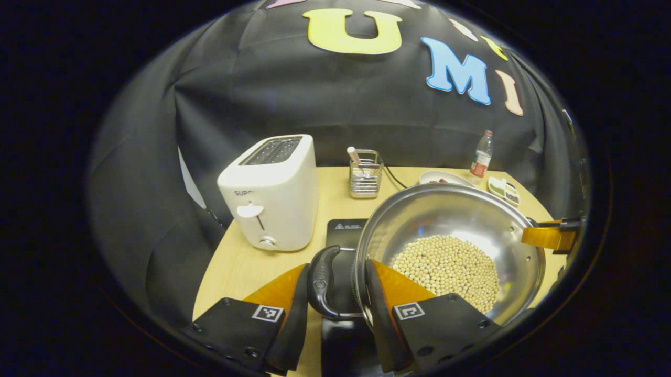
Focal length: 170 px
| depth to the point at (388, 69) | 371 mm. |
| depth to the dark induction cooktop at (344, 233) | 265 mm. |
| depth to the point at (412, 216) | 219 mm. |
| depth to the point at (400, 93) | 427 mm. |
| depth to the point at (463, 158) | 543 mm. |
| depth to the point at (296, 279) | 109 mm. |
